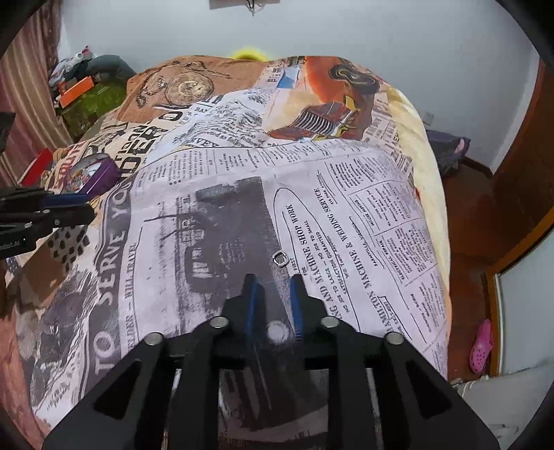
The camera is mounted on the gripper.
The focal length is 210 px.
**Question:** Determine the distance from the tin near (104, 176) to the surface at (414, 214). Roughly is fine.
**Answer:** 34 cm

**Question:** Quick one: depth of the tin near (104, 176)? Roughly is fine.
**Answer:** 20 cm

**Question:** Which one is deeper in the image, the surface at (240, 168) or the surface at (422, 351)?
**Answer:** the surface at (240, 168)

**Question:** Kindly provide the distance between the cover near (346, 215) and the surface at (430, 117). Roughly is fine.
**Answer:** 153 cm

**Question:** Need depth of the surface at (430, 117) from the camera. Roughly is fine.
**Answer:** 100 cm

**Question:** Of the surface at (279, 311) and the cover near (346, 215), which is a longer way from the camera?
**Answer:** the cover near (346, 215)

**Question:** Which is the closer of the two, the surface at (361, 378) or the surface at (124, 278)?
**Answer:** the surface at (361, 378)

